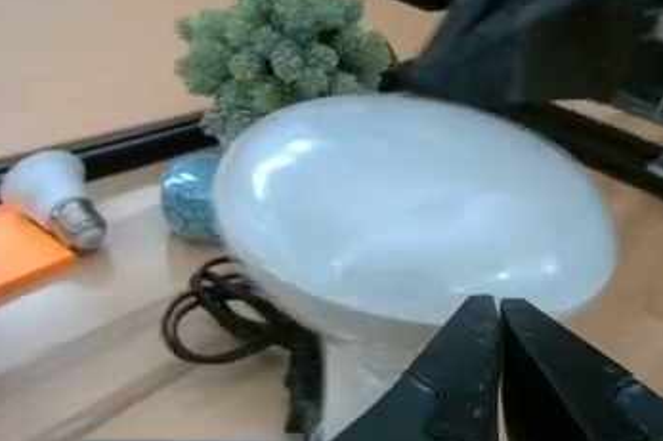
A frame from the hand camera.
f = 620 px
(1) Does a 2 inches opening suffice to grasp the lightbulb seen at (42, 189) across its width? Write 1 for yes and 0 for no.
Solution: 0
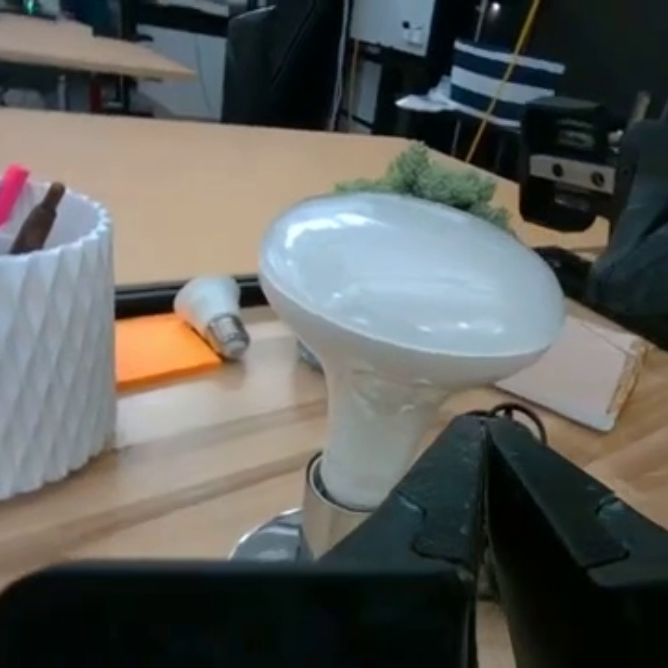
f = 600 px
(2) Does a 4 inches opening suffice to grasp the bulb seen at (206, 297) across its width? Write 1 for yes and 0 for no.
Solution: 1
